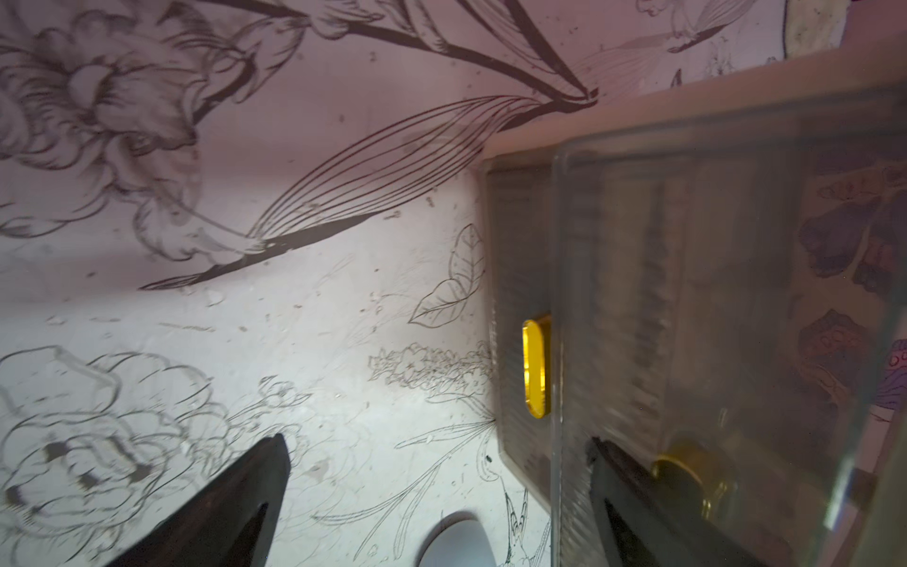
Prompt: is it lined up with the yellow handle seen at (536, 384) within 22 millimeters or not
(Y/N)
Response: N

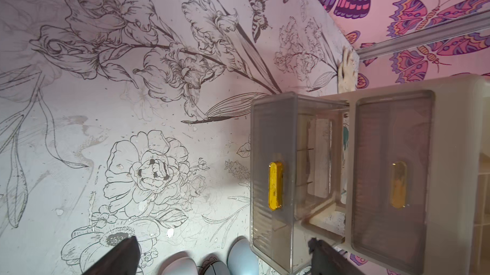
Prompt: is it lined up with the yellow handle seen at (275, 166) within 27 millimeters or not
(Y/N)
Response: N

